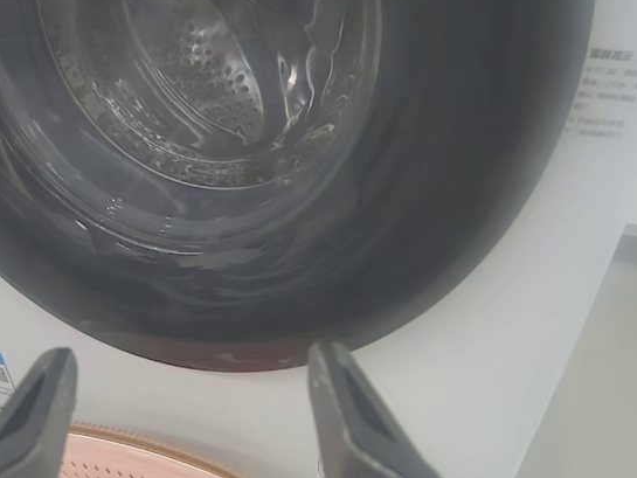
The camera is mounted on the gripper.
Seen from the camera, the spot at 554,101 lies at a depth of 29 centimeters.
Looking through the camera, the spot at 5,134 is about 39 centimeters away.
The depth of the spot at 154,64 is 41 centimeters.
The distance from the camera to the spot at 192,231 is 43 centimeters.
The depth gap between the spot at 397,253 and the farther spot at 203,226 is 7 centimeters.
The spot at 133,96 has a depth from the camera of 42 centimeters.
